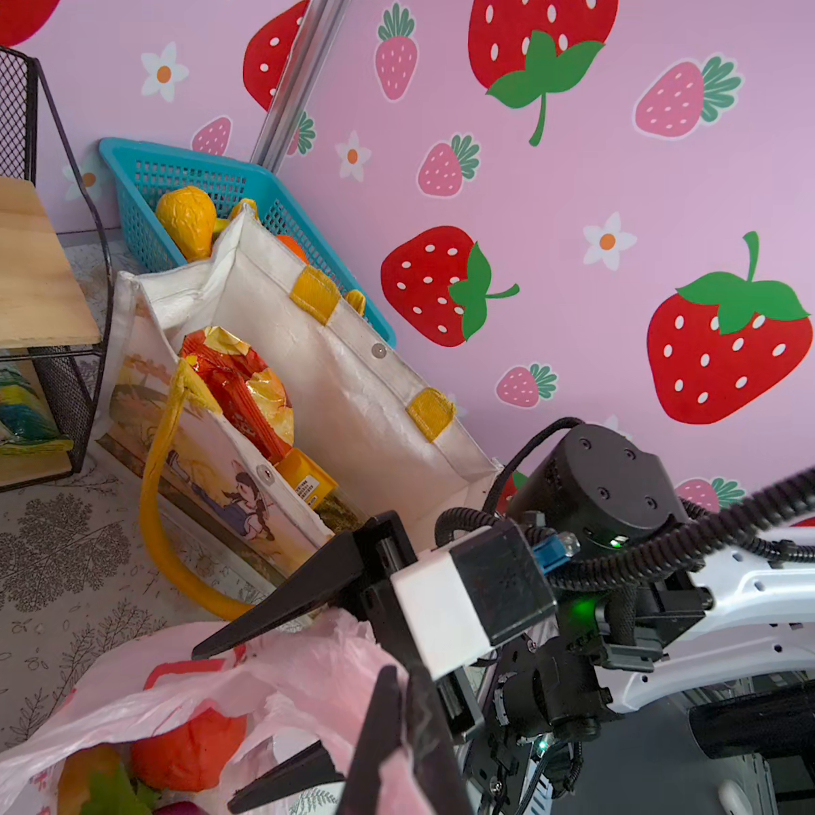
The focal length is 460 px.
Looking at this image, is the gripper to the left of the red-orange snack packet located at 245,386? Answer: nope
Robot gripper question: is the bag handle located at 191,392 within 10 cm of the fingertips in a straight line? Answer: nope
